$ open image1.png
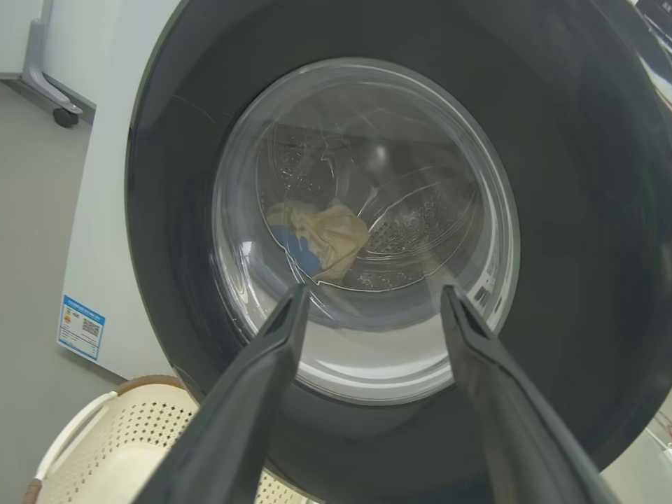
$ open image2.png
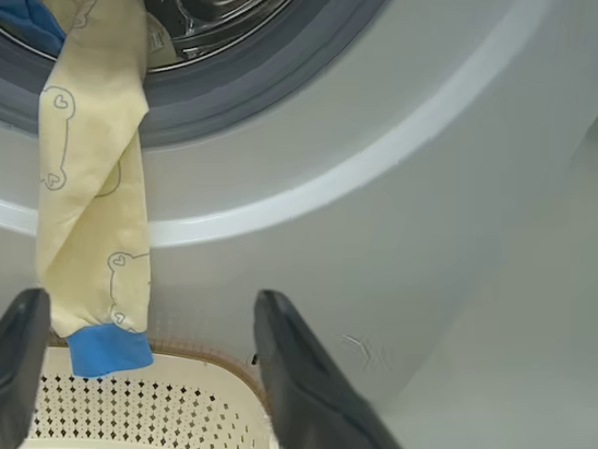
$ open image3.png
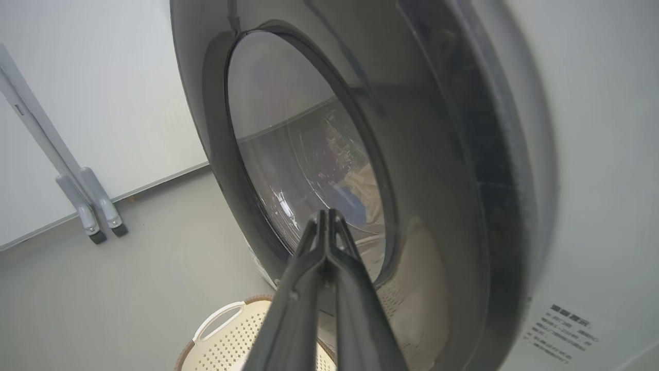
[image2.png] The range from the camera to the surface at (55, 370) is 419mm.
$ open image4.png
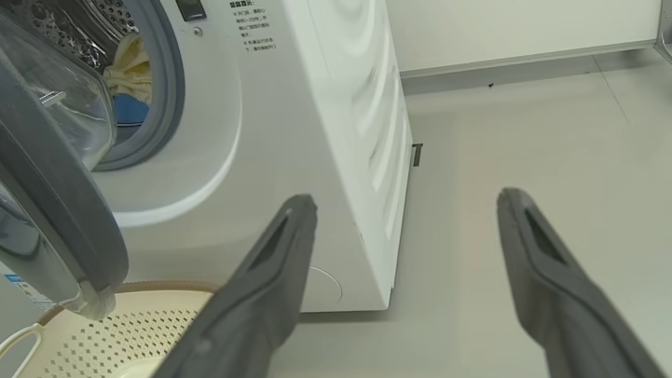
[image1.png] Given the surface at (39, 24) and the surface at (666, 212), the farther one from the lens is the surface at (39, 24).
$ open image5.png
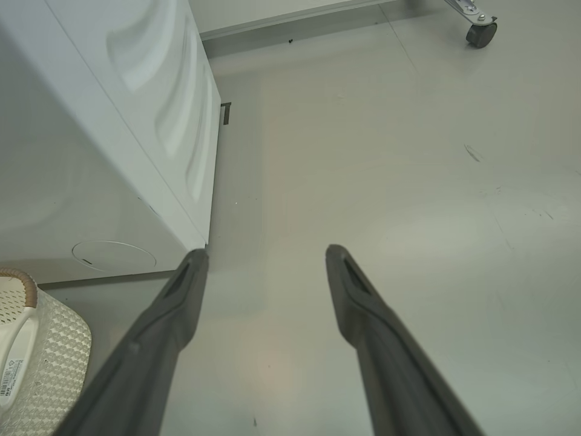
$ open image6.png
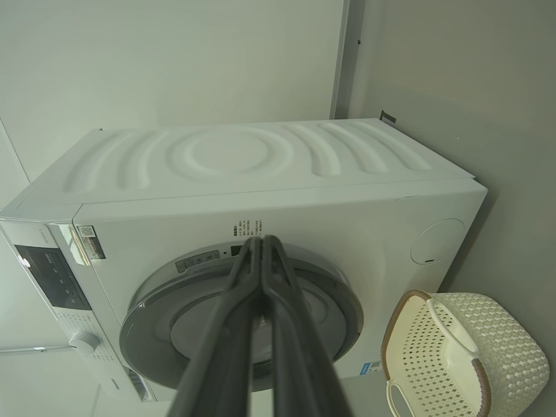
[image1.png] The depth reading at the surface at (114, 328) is 517mm.
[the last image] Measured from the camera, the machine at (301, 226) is 464mm away.
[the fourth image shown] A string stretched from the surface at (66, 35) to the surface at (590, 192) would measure 871mm.
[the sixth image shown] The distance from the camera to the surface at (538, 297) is 450mm.
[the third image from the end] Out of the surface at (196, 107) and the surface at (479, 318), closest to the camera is the surface at (196, 107).
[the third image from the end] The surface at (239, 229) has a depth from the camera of 594mm.
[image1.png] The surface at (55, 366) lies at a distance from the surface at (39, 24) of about 1125mm.
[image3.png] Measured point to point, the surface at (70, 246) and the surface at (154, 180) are 393mm apart.
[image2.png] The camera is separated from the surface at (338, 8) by 305mm.
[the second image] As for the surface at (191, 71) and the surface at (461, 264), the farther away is the surface at (461, 264).
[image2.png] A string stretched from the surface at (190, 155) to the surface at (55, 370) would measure 225mm.
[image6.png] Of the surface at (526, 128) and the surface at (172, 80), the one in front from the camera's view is the surface at (526, 128).
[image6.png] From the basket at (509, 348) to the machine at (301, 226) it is 364mm.
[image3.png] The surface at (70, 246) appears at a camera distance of 821mm.
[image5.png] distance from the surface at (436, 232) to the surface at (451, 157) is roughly 160mm
